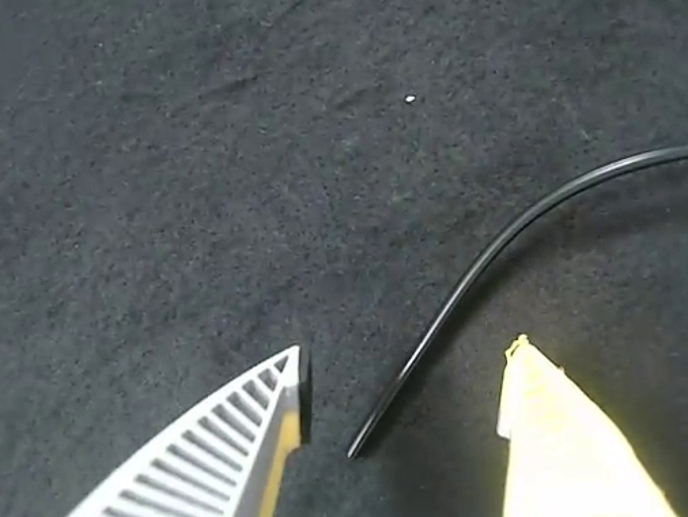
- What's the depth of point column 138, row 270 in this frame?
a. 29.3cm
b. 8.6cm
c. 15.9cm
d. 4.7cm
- c
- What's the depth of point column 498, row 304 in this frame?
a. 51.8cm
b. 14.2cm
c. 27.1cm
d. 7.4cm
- b
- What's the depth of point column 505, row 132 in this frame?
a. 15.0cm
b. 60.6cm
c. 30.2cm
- a
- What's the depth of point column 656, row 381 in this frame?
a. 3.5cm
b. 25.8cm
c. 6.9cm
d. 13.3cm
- d
